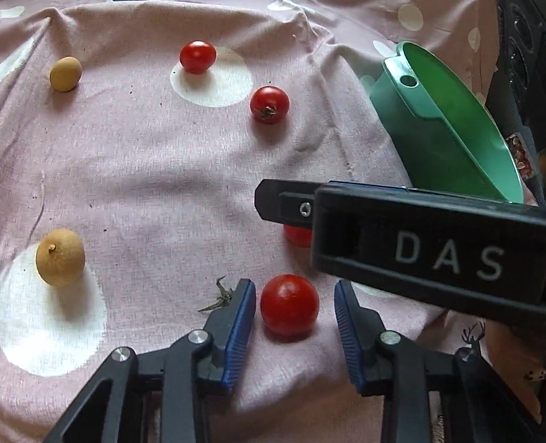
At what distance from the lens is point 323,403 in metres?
0.12

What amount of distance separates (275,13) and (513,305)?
0.948ft

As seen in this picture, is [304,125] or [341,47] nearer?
[304,125]

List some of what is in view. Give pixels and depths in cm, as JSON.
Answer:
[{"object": "stemless tomato", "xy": [289, 305], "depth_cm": 11.1}]

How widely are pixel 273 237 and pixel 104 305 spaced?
99mm

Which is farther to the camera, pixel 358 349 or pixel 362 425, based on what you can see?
pixel 362 425

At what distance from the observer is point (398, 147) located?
0.18 m

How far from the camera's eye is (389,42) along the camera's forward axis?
0.39 metres

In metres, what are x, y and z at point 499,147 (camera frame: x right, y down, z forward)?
(0.283, -0.095, 0.235)

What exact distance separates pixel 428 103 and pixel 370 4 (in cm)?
43.5

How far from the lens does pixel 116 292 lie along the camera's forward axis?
10.9cm

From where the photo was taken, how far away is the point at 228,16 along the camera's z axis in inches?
7.28

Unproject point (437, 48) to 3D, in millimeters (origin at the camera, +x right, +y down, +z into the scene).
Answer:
(350, -385, 405)

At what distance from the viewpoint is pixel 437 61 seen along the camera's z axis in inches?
9.09

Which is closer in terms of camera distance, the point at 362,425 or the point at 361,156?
the point at 362,425

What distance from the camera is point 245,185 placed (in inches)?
6.20

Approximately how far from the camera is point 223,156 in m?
0.16

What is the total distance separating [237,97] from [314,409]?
213 millimetres
